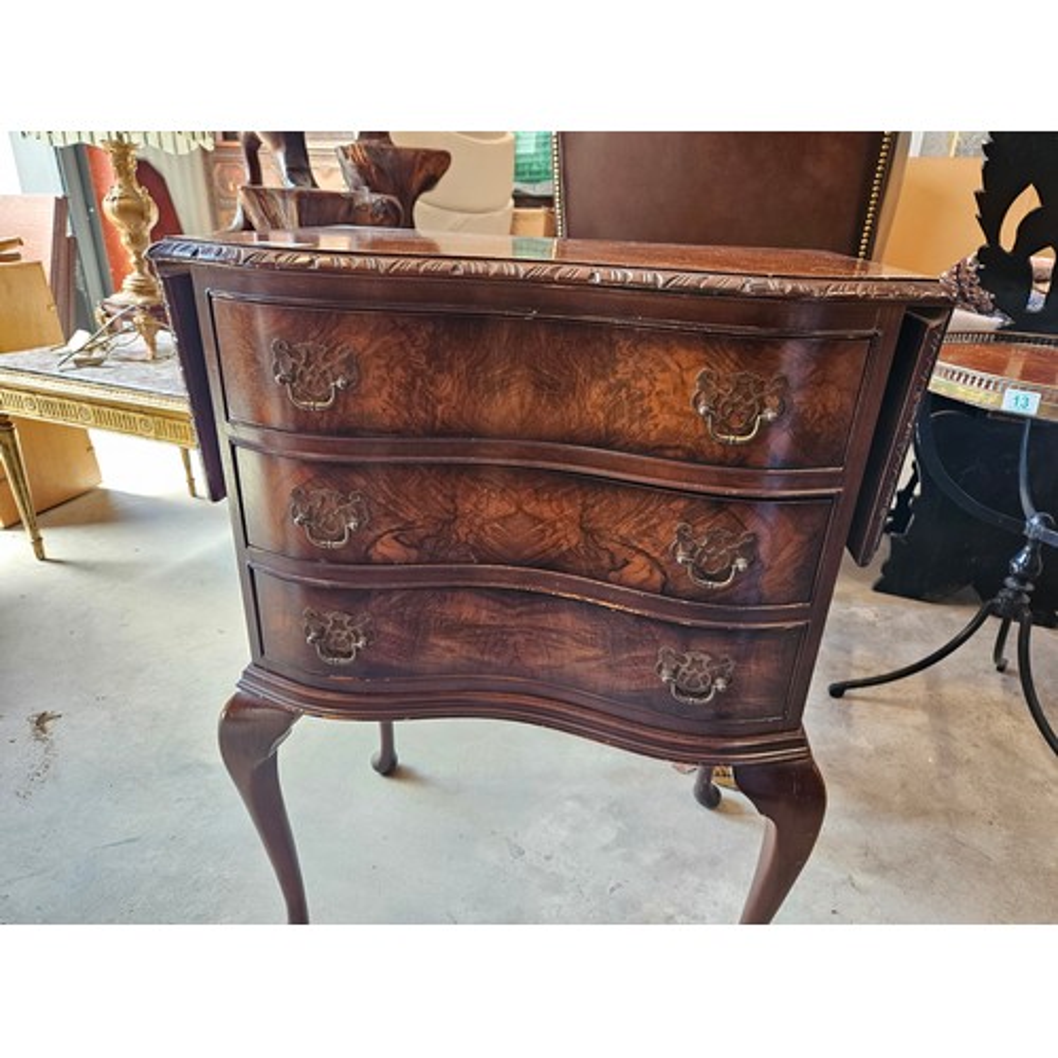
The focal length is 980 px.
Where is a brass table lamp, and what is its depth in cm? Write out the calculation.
Location: (132, 223)
Edges: (128, 132), (149, 356)
Size in the image = sqrt((149 - 128)^2 + (356 - 132)^2) = 225 px
Real size ≈ 40.9 cm
Distance from the camera = focal length * real size / size in the image = 980 * 40.9 / 225 = 178.1 cm
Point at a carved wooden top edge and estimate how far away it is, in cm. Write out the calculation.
Location: (557, 269)
Edges: (151, 250), (951, 301)
Size in the image = sqrt((951 - 151)^2 + (301 - 250)^2) = 802 px
Real size ≈ 56.1 cm
Distance from the camera = focal length * real size / size in the image = 980 * 56.1 / 802 = 68.6 cm
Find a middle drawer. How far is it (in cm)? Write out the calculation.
Location: (536, 525)
Edges: (244, 496), (819, 555)
Size in the image = sqrt((819 - 244)^2 + (555 - 496)^2) = 578 px
Real size ≈ 47.0 cm
Distance from the camera = focal length * real size / size in the image = 980 * 47.0 / 578 = 79.7 cm
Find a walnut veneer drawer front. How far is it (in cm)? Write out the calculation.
Location: (544, 381)
Edges: (221, 356), (855, 407)
Size in the image = sqrt((855 - 221)^2 + (407 - 356)^2) = 636 px
Real size ≈ 48.0 cm
Distance from the camera = focal length * real size / size in the image = 980 * 48.0 / 636 = 74.0 cm
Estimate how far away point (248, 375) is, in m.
0.77
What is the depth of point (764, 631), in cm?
78.6
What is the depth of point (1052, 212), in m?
1.42
